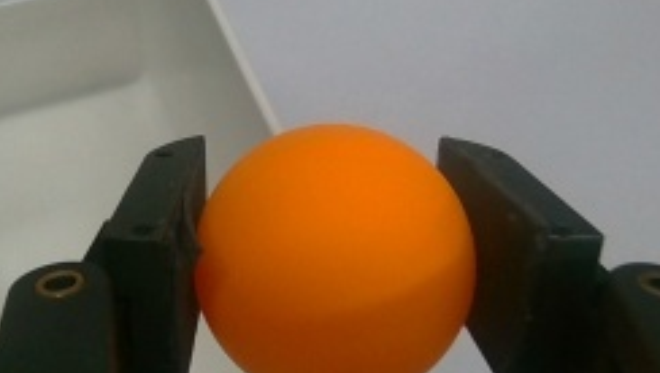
<question>Find the distance between the point at x=645, y=277 and the camera.
(a) 39.5 centimeters
(b) 7.8 centimeters
(c) 13.3 centimeters
(d) 23.0 centimeters</question>
<answer>(b)</answer>
<question>distance camera the point at x=382, y=31
(a) 237.4 centimeters
(b) 30.8 centimeters
(c) 60.8 centimeters
(d) 120.1 centimeters</question>
<answer>(b)</answer>
<question>Camera-to-point at x=382, y=60 range?
(a) 5.9 centimeters
(b) 10.1 centimeters
(c) 17.4 centimeters
(d) 30.0 centimeters</question>
<answer>(d)</answer>
<question>Can you measure the point at x=382, y=31 to the point at x=342, y=355?
(a) 24.9 centimeters
(b) 51.8 centimeters</question>
<answer>(a)</answer>
<question>Need depth of the point at x=250, y=95 from the camera.
(a) 15.7 centimeters
(b) 8.3 centimeters
(c) 4.3 centimeters
(d) 2.3 centimeters</question>
<answer>(a)</answer>
